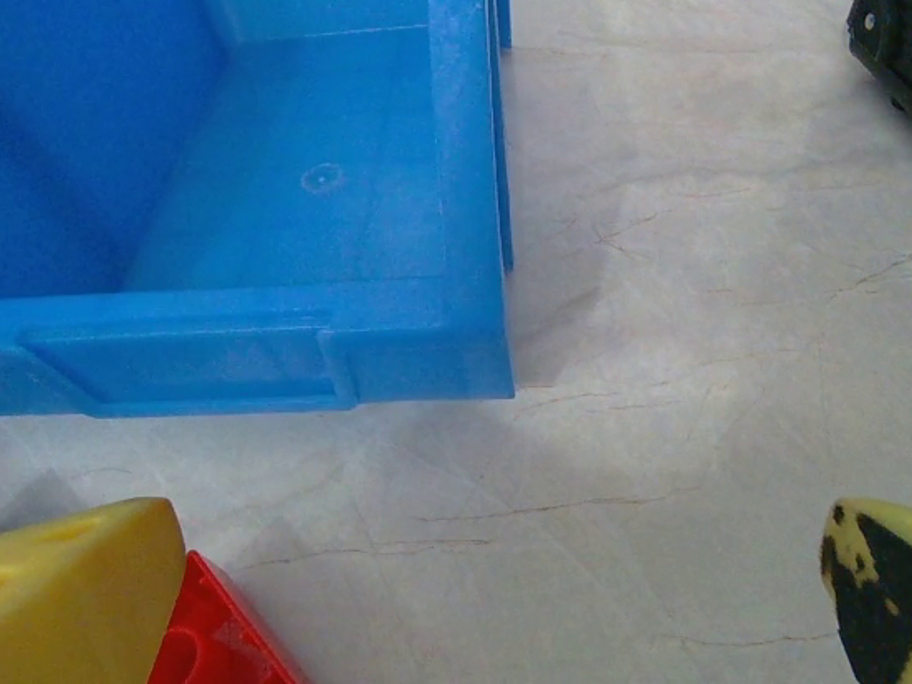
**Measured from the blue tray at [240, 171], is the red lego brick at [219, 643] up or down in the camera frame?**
down

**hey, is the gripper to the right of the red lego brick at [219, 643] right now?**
yes

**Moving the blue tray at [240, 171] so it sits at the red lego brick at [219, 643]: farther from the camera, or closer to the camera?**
closer

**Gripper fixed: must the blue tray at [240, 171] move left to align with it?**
no

